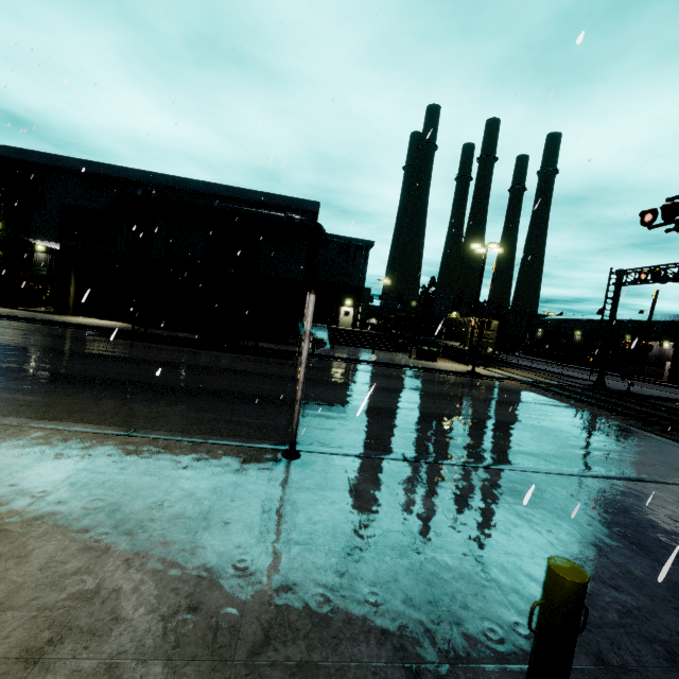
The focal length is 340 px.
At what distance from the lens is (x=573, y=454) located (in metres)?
9.15

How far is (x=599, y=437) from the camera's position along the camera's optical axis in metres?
11.4

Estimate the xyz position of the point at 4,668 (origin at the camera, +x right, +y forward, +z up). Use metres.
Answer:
(-2.14, 2.17, -2.11)

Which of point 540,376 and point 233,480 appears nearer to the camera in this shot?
point 233,480

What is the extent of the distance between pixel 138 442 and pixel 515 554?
225 inches

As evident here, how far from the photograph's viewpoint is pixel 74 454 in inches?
196

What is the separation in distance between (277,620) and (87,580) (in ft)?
5.45

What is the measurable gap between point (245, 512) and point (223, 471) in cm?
111

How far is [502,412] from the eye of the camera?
43.6ft

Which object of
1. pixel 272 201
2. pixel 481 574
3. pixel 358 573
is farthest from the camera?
pixel 272 201

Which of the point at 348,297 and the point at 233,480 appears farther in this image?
the point at 348,297

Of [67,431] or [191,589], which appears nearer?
[191,589]

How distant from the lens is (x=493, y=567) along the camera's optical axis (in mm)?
3789

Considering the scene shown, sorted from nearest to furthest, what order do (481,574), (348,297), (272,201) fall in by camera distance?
(481,574) → (272,201) → (348,297)

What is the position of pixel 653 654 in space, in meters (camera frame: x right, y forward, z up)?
(2.72, 2.95, -2.73)

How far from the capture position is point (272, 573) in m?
3.26

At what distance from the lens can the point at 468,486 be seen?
5.73m

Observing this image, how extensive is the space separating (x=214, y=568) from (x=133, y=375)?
31.8ft

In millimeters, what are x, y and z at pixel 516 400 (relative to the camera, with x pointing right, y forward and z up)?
(8536, 16406, -2948)

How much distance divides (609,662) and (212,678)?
10.4 ft

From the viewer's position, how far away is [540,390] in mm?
20219

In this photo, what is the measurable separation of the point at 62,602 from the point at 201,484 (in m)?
2.00

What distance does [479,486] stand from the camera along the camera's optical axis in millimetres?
5781
